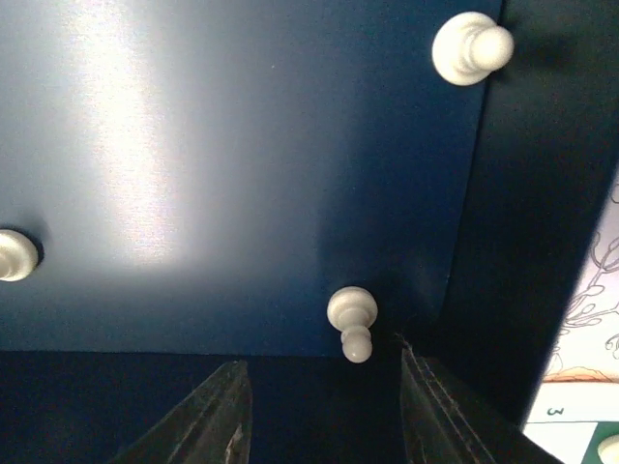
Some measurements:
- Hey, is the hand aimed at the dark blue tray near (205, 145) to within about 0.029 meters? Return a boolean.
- false
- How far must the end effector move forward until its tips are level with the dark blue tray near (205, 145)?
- 1.5 inches
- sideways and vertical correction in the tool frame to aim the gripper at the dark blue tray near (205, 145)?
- 1.4 inches left, 1.8 inches up
